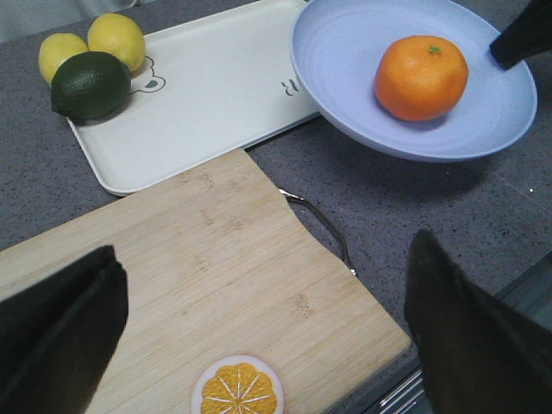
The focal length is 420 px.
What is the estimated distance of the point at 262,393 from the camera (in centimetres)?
27.0

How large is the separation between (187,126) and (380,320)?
0.948 feet

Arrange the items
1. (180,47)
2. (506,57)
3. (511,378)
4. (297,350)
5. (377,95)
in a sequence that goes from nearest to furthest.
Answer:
(511,378) < (297,350) < (377,95) < (506,57) < (180,47)

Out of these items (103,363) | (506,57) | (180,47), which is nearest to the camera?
(103,363)

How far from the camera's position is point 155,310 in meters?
0.31

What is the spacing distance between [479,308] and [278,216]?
0.963 ft

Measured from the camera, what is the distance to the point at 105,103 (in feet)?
1.48

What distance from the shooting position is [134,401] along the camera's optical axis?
27.1 centimetres

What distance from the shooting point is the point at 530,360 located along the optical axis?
0.06 m

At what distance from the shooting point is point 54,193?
0.41 metres

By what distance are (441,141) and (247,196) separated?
0.574ft

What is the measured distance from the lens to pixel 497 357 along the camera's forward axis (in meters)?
0.07

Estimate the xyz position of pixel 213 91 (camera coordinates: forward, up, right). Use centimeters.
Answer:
(51.1, 11.6, -7.7)

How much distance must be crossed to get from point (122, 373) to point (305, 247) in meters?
0.16

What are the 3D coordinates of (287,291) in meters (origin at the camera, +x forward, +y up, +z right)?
(0.320, -0.078, 0.008)

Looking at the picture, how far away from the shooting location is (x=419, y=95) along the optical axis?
0.34 m

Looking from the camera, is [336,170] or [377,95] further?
[336,170]

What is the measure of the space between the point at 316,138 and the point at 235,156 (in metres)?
0.10

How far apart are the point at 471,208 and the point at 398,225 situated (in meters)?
0.07

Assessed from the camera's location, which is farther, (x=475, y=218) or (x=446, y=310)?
(x=475, y=218)

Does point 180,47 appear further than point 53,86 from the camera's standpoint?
Yes

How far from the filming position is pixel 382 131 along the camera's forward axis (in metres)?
0.36

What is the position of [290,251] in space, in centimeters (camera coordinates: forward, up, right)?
(34.4, -5.2, 1.1)
